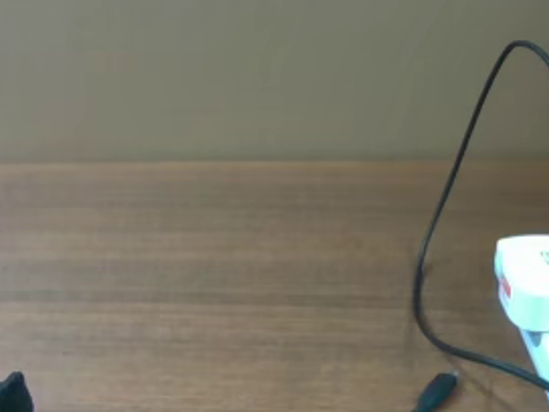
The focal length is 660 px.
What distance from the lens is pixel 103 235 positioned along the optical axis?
1.755ft

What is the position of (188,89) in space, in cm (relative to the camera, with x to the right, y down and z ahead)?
(-7.9, -11.0, 62.5)

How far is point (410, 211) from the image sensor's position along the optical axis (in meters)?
0.53

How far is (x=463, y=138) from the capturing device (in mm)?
610

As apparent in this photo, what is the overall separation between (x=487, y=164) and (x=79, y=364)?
15.23 inches

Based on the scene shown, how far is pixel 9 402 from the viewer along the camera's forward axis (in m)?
0.09

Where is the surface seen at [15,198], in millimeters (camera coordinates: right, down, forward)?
(-228, -7, 610)

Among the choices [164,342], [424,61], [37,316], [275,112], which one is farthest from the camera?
[275,112]

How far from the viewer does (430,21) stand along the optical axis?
0.56 m

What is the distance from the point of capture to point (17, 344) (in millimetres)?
421

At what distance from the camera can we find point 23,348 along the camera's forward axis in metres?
0.42

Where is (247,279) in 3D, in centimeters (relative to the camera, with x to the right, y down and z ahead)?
(-1.7, 5.0, 46.0)

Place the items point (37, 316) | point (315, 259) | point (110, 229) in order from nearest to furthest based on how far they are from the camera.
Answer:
point (37, 316)
point (315, 259)
point (110, 229)

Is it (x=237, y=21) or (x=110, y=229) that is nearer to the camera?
(x=110, y=229)

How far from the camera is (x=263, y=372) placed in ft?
1.24

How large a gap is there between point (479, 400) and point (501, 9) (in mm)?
358

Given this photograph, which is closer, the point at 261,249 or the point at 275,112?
the point at 261,249

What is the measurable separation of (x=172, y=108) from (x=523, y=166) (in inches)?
13.18

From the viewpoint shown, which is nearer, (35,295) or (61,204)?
(35,295)

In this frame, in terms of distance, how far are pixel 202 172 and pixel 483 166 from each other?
0.26 m

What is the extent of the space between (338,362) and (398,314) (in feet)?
0.19

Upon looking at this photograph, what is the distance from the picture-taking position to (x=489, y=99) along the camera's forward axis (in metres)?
0.59

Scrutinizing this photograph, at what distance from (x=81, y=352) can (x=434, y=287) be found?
22.4 centimetres
